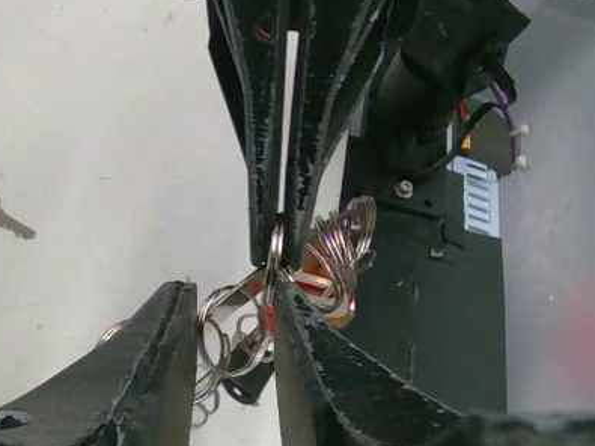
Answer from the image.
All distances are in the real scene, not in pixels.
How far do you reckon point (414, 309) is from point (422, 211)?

81 millimetres

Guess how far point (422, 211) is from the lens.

499 millimetres

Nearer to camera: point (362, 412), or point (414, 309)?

point (362, 412)

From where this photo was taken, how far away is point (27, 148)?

435 millimetres

